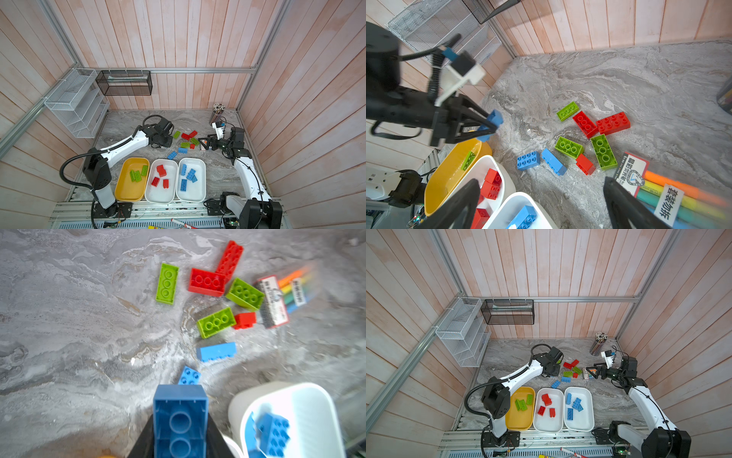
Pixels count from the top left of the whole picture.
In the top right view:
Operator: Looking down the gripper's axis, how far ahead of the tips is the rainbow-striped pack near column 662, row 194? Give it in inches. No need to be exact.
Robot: 2
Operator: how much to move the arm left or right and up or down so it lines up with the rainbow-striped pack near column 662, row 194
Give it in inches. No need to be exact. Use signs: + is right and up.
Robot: [8, -4]
